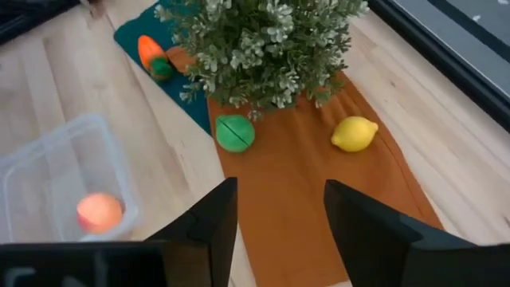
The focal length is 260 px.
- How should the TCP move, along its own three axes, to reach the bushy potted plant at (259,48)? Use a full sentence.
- The fingertips will meet the bushy potted plant at (259,48) after a gripper-frame move of 0.5 centimetres to the left, 5.7 centimetres up and 12.3 centimetres forward.
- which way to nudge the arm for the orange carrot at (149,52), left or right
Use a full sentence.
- Compared with the jaws, the orange carrot at (149,52) is off to the left.
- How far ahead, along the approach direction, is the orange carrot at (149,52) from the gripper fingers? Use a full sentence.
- Measured along the approach axis, the fingertips are short of the orange carrot at (149,52) by 34.1 centimetres.
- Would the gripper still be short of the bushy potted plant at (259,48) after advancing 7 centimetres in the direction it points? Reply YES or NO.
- YES
